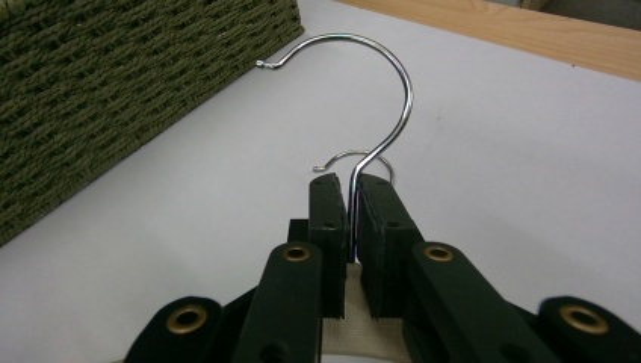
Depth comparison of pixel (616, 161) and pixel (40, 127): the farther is pixel (40, 127).
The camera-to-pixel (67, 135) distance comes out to 22.8 centimeters.
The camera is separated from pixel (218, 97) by 29.3 centimeters.
